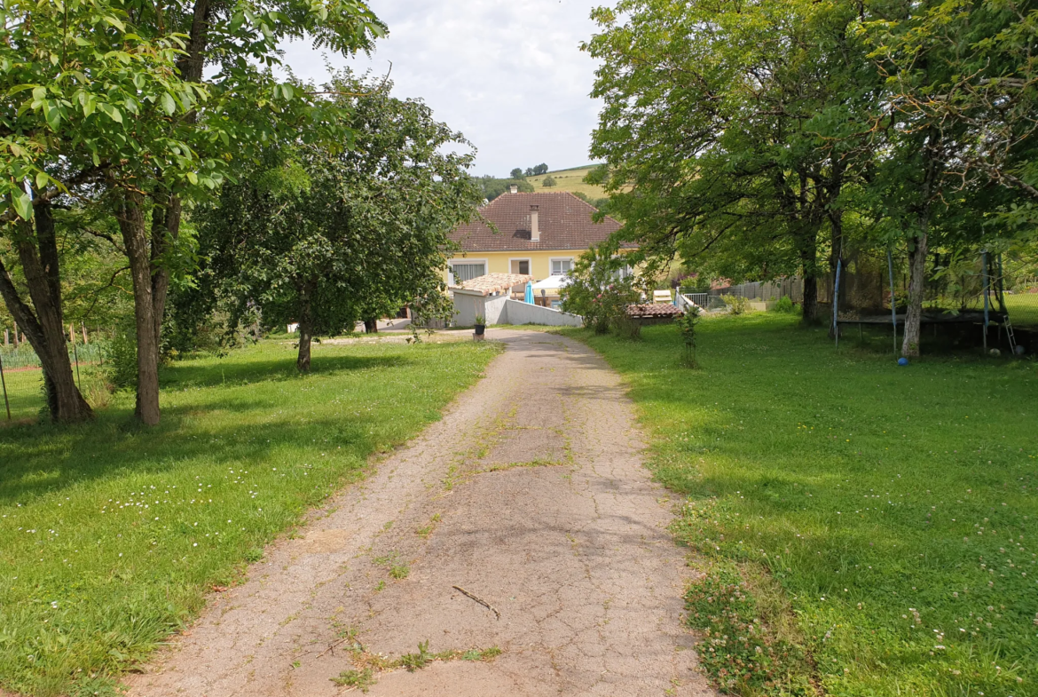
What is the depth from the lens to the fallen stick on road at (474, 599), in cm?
396.7
